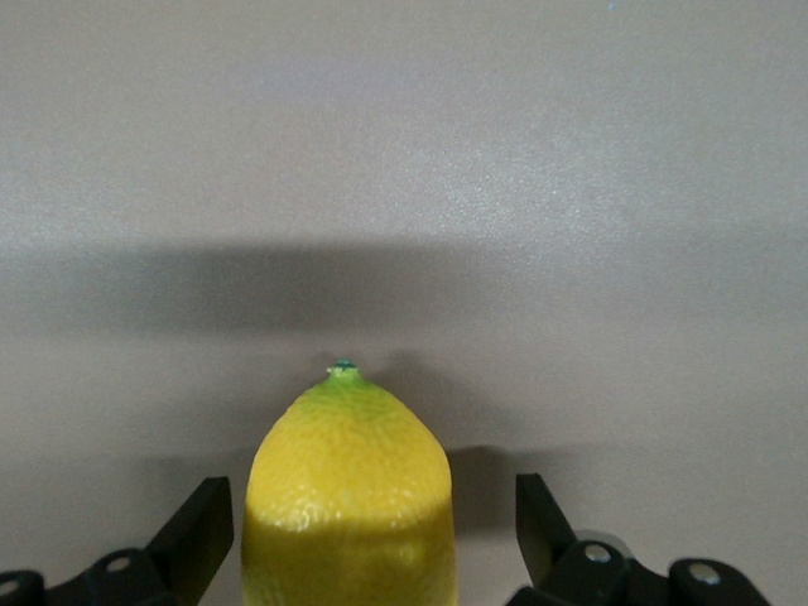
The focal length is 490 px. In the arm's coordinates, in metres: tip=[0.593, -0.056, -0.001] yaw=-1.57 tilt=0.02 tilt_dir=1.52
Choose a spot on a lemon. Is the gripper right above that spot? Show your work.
Lemon: pixel (349, 527)
Going straight down, the gripper lands at: (374, 482)
Gap right in the picture ≈ -0.002 m
Gap up in the picture ≈ 0.014 m (measured parallel to the ground, though from here the point appears below the landing spot)
Picture right, in the arm's axes = (cos(yaw), sin(yaw)) = (cos(-1.57), sin(-1.57)) = (0.001, -1.000)
Picture up, in the arm's axes = (-sin(yaw), cos(yaw)) = (1.000, 0.001)
Move = gap right · picture right + gap up · picture up = -0.002 · (0.001, -1.000) + 0.014 · (1.000, 0.001) = (0.014, 0.002) m
Target = tip + move = (0.593, -0.056) + (0.014, 0.002) = (0.607, -0.054) m
Distance to move = √(0.014² + 0.002²) = 0.014 m
Lined up (within 0.02 m)? 0.014 < 0.02, so yes
